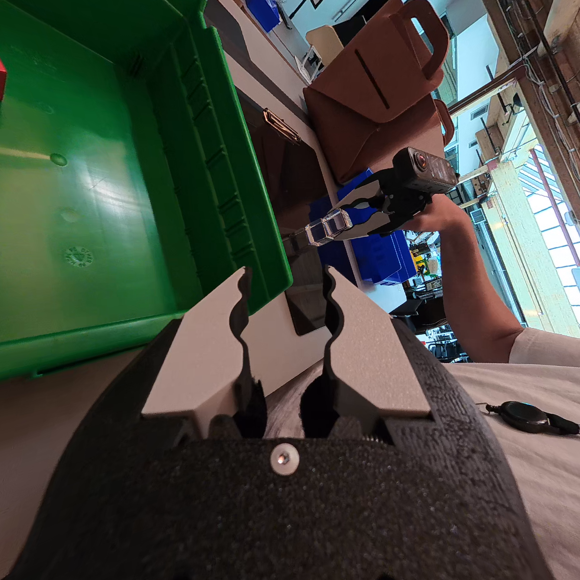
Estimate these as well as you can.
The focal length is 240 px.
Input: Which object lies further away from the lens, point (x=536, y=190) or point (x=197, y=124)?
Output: point (x=536, y=190)
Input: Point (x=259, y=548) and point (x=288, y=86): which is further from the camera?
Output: point (x=288, y=86)
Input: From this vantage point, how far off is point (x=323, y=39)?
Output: 179.5 centimetres
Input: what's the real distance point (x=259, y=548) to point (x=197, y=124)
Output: 29.3 centimetres
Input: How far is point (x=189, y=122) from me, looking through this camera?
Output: 23.6 centimetres
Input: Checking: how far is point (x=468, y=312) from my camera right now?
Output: 44.4 centimetres
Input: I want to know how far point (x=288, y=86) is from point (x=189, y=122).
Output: 55.1 centimetres
